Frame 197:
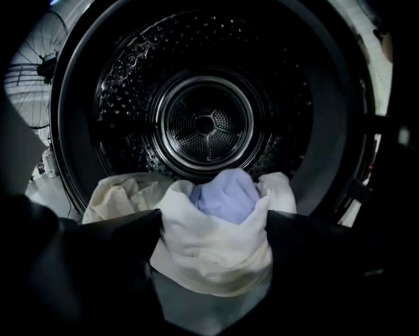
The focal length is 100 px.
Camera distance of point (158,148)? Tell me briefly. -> 48.4 cm from the camera.
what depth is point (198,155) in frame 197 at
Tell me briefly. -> Point (198,155) in frame 197 sits about 53.6 cm away.
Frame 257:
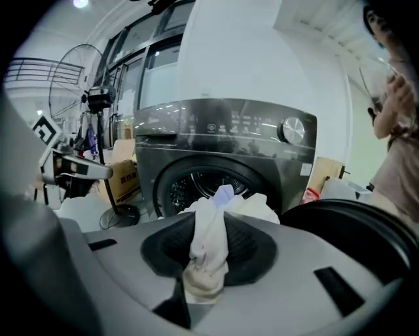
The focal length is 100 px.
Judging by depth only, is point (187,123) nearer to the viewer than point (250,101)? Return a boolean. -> false
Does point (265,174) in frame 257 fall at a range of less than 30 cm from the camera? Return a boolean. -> true
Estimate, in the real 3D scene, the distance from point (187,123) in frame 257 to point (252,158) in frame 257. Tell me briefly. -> About 18.3 cm.
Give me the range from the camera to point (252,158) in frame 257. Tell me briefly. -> Point (252,158) in frame 257 sits about 22.6 cm away.
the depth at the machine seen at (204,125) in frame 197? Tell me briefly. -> It's roughly 49.6 cm from the lens.
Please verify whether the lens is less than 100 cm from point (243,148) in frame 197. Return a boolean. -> true
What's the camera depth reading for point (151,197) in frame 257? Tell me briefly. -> It's 35.3 cm away.
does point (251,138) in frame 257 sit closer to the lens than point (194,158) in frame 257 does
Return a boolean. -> true
